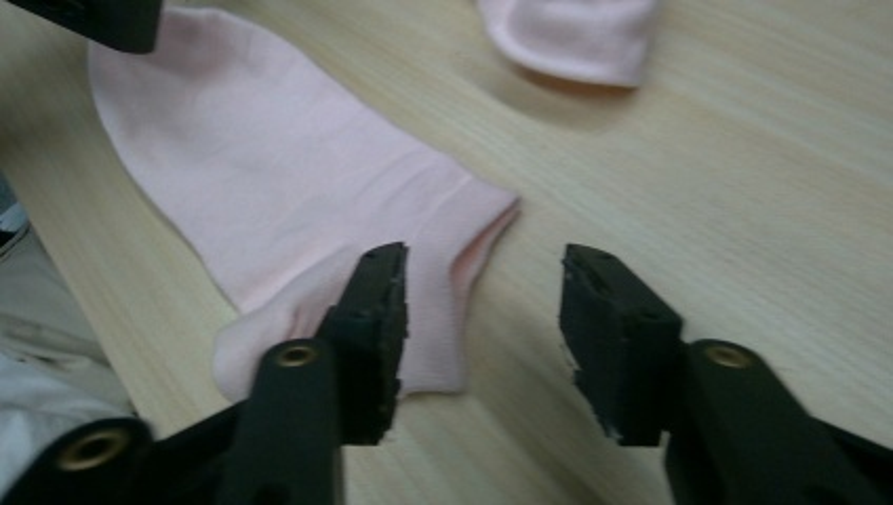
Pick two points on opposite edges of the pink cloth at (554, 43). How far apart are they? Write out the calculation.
Physical size ≈ 4.8 cm
Edge pixels: (495, 43), (649, 43)
Apparent size = 649 − 495 = 154 px
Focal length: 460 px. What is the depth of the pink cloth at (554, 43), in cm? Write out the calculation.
Depth = focal length × physical size / apparent size = 460 × 4.8 / 154 = 14.3 cm
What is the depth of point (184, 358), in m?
0.15
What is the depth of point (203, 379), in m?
0.14
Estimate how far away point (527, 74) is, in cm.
16.0
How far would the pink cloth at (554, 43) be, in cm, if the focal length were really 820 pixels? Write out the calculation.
Depth = focal length × physical size / apparent size = 820 × 4.8 / 154 = 25.6 cm
